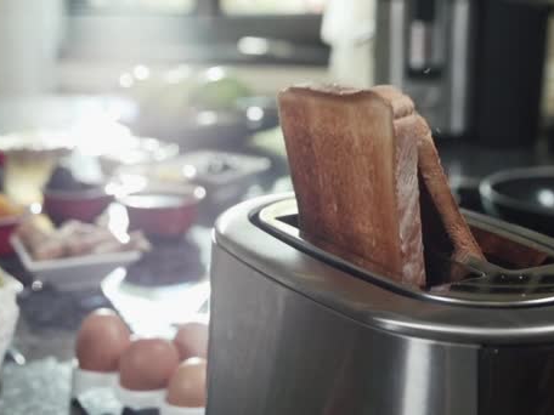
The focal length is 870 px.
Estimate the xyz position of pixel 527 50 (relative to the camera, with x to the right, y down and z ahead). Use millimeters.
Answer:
(504, -316, 1739)

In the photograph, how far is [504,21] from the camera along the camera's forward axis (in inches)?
66.9

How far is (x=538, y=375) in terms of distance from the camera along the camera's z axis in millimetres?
421

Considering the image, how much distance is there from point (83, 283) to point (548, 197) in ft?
1.86

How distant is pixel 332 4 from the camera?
3.00 meters

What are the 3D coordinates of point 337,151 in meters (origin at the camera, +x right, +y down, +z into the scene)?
(0.04, -0.04, 0.54)

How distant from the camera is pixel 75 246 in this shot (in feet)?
3.32

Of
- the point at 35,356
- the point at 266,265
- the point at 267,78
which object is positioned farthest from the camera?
the point at 267,78

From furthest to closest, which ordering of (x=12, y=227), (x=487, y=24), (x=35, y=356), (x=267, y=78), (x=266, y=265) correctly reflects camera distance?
(x=267, y=78) → (x=487, y=24) → (x=12, y=227) → (x=35, y=356) → (x=266, y=265)

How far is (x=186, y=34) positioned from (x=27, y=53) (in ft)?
2.48

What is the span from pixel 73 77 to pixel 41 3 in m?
0.37

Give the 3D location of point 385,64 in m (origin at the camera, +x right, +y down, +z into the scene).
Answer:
(0.22, -0.29, 1.74)

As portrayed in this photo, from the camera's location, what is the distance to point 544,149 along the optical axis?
1.87 metres

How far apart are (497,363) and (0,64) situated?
3.96 metres

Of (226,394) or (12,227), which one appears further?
(12,227)

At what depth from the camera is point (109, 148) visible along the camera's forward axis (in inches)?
72.7

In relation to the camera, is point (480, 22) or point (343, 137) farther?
point (480, 22)

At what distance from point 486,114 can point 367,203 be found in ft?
4.44

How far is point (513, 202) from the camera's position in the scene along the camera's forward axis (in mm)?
917

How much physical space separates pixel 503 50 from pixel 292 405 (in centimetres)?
139

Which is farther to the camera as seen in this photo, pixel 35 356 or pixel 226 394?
pixel 35 356

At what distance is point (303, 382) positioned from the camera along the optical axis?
48 centimetres

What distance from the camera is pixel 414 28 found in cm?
171
